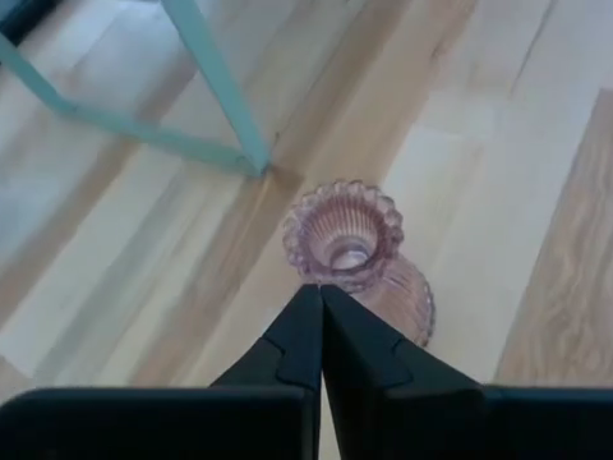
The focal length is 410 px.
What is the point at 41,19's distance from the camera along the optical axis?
428 mm

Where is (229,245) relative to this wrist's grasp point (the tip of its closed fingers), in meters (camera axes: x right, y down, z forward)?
(-0.052, -0.010, 0.146)

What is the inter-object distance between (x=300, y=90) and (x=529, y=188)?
0.170 meters

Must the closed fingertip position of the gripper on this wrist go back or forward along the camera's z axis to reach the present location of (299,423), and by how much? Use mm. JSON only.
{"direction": "back", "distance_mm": 74}

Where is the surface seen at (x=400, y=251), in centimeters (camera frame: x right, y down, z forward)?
(5.3, 1.2, 23.7)

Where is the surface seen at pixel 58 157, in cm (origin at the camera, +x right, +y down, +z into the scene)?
(-19.9, -5.8, 32.0)

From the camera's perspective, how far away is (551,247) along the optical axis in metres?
0.225

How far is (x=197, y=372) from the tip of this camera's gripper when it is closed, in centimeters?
14.0

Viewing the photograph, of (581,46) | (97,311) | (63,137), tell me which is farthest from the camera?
(63,137)

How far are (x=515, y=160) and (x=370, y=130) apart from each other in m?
0.090

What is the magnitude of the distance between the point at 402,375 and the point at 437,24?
0.328m

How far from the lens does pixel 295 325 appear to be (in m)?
0.080

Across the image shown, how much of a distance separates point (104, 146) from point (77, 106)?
61 millimetres

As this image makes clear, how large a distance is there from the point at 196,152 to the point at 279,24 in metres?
0.146

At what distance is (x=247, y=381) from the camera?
0.194ft

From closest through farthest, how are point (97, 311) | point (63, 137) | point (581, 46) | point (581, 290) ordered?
point (581, 290), point (97, 311), point (581, 46), point (63, 137)

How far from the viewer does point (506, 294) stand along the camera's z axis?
8.52 inches

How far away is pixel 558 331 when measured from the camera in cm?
20.4

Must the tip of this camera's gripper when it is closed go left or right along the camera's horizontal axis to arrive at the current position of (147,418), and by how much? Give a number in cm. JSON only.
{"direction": "left", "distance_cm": 1.8}

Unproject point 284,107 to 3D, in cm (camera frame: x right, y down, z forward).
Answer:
(-1.7, -9.0, 30.7)

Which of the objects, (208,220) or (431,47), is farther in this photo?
(431,47)

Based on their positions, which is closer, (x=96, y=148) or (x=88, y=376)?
(x=88, y=376)

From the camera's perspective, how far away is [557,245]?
0.737 feet

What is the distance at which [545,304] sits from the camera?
0.692 feet

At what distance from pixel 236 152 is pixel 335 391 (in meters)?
0.229

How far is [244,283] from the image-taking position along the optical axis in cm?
24.2

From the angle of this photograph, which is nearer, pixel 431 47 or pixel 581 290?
pixel 581 290
